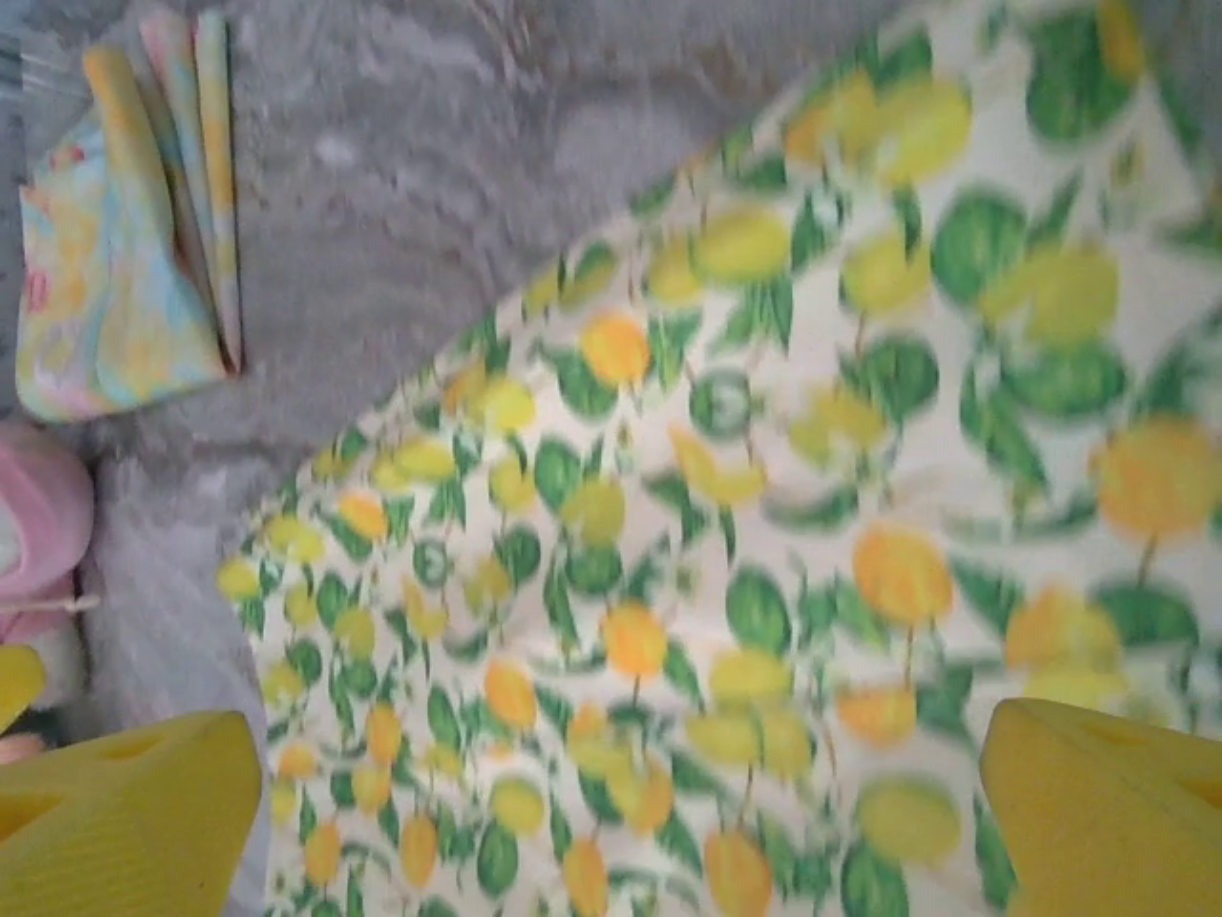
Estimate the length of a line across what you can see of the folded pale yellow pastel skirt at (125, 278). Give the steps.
Real size ~ 18.6 cm
Edge pixels: (115, 46), (131, 407)
Apparent size = sqrt((131 - 115)**2 + (407 - 46)**2) = 361 px
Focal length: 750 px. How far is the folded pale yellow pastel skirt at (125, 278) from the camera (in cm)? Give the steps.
Distance from the camera = focal length * real size / apparent size = 750 * 18.6 / 361 = 38.6 cm
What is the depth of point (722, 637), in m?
0.20
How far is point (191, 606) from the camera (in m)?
0.43
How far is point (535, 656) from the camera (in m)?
0.23
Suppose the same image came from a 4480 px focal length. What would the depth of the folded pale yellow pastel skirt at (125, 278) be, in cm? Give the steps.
Distance from the camera = focal length * real size / apparent size = 4480 * 18.6 / 361 = 230.8 cm
